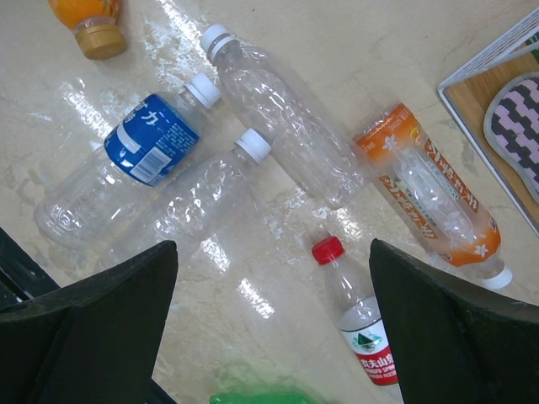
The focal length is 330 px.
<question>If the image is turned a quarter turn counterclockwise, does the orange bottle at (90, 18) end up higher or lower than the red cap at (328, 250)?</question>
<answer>Lower.</answer>
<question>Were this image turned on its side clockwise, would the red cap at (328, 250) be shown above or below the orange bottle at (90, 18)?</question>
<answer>Below.</answer>
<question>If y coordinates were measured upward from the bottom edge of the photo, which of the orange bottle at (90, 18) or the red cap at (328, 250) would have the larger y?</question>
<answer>The orange bottle.</answer>
